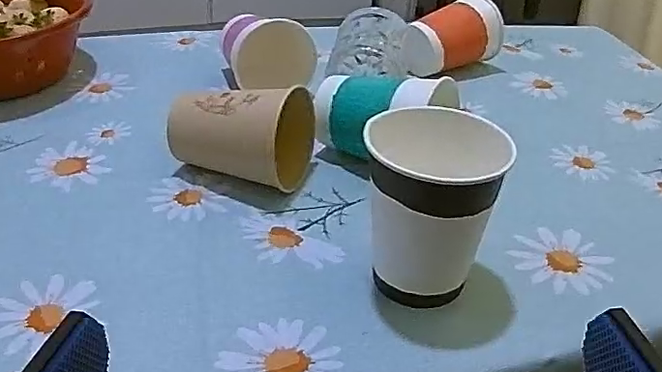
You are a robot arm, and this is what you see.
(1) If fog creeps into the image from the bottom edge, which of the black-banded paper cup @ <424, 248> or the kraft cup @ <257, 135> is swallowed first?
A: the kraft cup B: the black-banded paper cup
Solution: B
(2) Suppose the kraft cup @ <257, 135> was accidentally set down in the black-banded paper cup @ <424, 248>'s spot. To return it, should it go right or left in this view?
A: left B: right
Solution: A
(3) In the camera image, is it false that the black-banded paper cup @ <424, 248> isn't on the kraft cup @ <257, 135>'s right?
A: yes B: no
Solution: A
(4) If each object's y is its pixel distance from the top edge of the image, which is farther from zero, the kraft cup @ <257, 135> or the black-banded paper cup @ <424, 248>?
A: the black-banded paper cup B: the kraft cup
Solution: A
